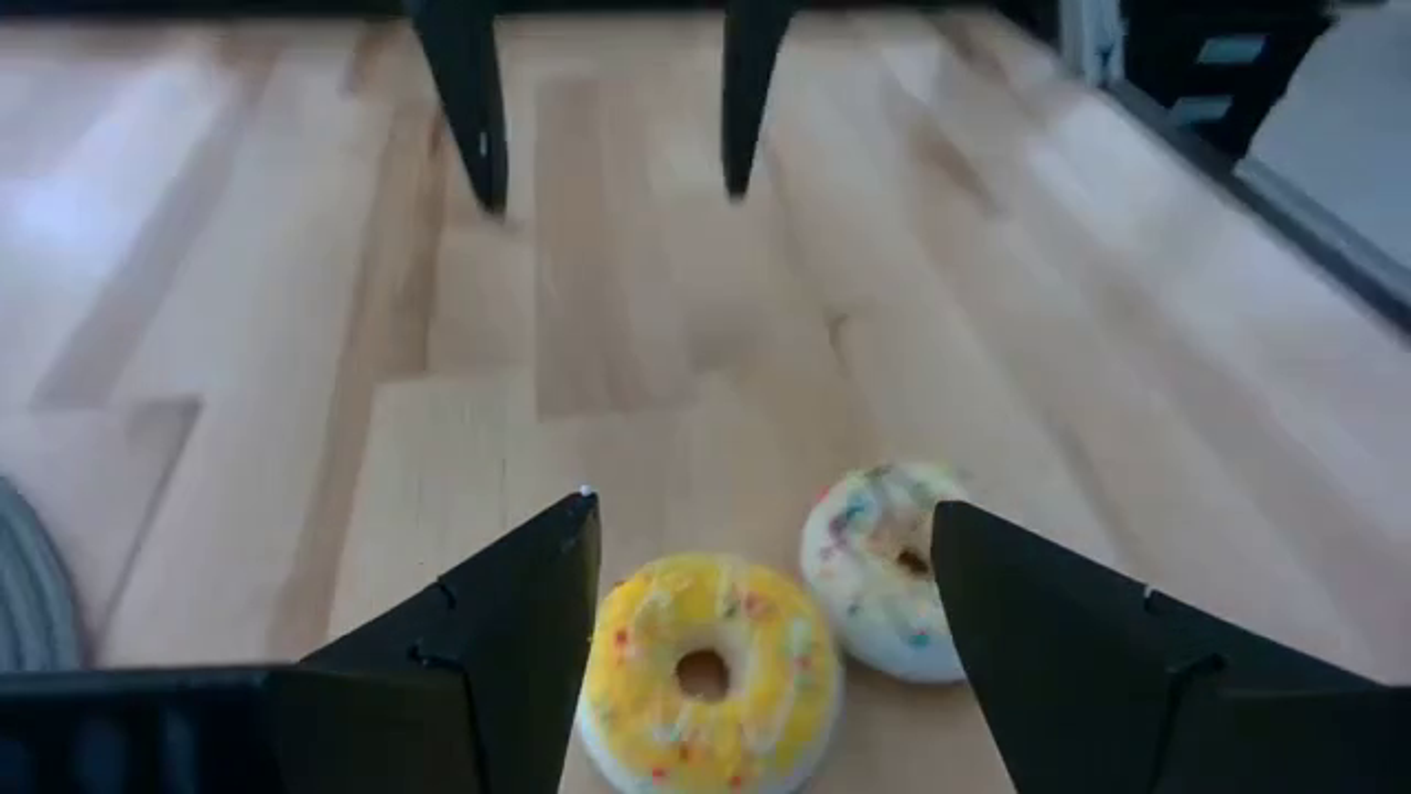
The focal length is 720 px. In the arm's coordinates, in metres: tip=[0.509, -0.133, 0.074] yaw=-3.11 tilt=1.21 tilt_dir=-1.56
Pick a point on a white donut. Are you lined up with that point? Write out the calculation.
White donut: pixel (865, 559)
Going straight down, the gripper lands at: (758, 639)
Error right in the image ≈ 0.023 m
Error up in the image ≈ 0.017 m
Image right, in the arm's axes = (cos(yaw), sin(yaw)) = (cos(-3.11), sin(-3.11)) = (-1.000, -0.032)
Image up, in the arm's axes = (-sin(yaw), cos(yaw)) = (0.032, -1.000)
Move = error right × image right + error up × image up = 0.023 × (-1.000, -0.032) + 0.017 × (0.032, -1.000) = (-0.022, -0.018) m
New position = tip + move = (0.509, -0.133) + (-0.022, -0.018) = (0.487, -0.151) m
Distance to move = √((-0.022)² + (-0.018)²) = 0.028 m
Lined up (within 0.02 m)? 0.028 ≥ 0.02, so no
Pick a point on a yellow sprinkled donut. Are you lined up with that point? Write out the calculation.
Yellow sprinkled donut: pixel (673, 739)
Going straight down, the gripper lands at: (758, 639)
Error right in the image ≈ -0.015 m
Error up in the image ≈ -0.018 m
Image right, in the arm's axes = (cos(yaw), sin(yaw)) = (cos(-3.11), sin(-3.11)) = (-1.000, -0.032)
Image up, in the arm's axes = (-sin(yaw), cos(yaw)) = (0.032, -1.000)
Move = error right × image right + error up × image up = -0.015 × (-1.000, -0.032) + (-0.018) × (0.032, -1.000) = (0.014, 0.018) m
New position = tip + move = (0.509, -0.133) + (0.014, 0.018) = (0.523, -0.115) m
Distance to move = √(0.014² + 0.018²) = 0.023 m
Lined up (within 0.02 m)? 0.023 ≥ 0.02, so no
